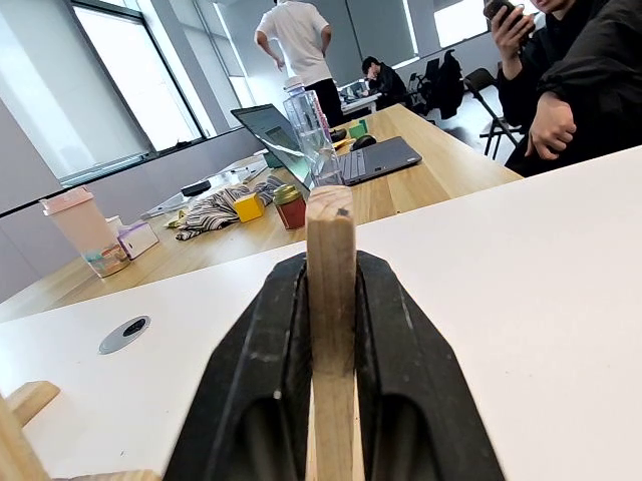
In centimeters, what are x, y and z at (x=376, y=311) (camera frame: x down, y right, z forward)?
(1.3, 1.1, 6.6)

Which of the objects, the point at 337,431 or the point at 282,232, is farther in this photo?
the point at 282,232

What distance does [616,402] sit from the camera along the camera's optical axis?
14.1 cm

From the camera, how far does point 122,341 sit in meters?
0.343

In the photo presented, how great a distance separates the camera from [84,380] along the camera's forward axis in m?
0.301

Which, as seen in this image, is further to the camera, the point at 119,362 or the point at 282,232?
the point at 282,232

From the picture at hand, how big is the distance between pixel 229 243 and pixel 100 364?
295 millimetres

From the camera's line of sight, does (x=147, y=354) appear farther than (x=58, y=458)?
Yes

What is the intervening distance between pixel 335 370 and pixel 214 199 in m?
0.701

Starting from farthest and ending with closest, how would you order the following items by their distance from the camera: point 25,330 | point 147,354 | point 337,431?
point 25,330, point 147,354, point 337,431

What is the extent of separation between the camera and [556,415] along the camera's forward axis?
0.476 feet

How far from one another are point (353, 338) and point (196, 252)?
0.566 metres

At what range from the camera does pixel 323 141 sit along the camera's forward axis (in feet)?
1.907

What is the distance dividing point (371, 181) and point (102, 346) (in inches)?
19.97

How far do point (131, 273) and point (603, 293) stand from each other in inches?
27.47

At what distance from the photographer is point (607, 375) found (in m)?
0.153

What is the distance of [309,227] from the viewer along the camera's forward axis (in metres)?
0.075

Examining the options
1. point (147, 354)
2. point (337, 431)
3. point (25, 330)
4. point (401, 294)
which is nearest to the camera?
point (401, 294)

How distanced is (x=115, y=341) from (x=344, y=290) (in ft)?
1.232

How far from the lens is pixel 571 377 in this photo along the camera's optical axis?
0.518ft

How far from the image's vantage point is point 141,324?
36.5 centimetres

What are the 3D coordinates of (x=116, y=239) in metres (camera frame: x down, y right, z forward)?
(-0.027, -0.460, 0.672)

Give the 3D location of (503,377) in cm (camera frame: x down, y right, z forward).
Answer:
(6.9, 9.8, 16.9)
